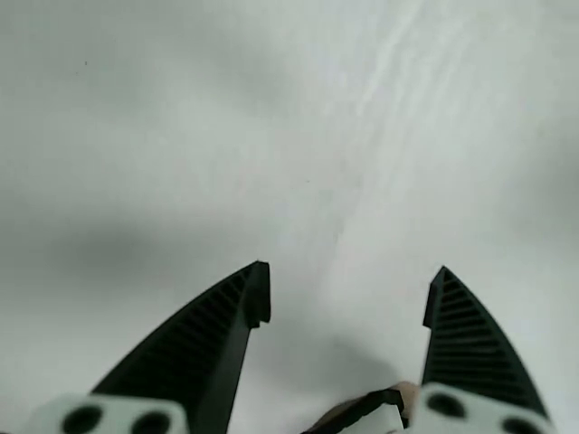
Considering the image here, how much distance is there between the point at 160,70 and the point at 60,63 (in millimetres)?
37

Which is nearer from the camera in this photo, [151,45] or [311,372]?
[151,45]

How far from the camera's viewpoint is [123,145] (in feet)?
0.553

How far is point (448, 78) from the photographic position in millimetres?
161

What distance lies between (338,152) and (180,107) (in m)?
0.067

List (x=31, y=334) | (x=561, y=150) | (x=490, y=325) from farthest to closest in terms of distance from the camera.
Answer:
(x=31, y=334) → (x=561, y=150) → (x=490, y=325)

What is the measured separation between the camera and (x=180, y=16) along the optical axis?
147mm

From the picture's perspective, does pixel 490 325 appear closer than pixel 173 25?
Yes

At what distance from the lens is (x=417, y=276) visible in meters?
0.206

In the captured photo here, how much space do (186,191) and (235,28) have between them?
0.069 meters

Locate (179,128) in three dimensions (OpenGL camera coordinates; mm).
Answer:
(-44, 36, -166)

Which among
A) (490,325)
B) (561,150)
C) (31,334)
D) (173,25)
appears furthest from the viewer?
(31,334)

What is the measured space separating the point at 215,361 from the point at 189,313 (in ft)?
0.056

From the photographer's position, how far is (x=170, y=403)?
75 mm

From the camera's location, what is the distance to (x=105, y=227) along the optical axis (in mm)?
186

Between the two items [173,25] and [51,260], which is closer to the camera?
[173,25]

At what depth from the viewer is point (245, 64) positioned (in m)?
0.155

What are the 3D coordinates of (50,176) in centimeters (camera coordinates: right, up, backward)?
(-10.1, 1.7, -17.4)

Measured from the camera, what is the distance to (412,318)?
220mm

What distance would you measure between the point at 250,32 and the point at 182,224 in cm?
8.7

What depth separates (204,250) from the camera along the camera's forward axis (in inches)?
7.62

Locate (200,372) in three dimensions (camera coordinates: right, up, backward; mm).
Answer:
(-19, -33, -87)

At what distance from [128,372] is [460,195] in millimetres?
156
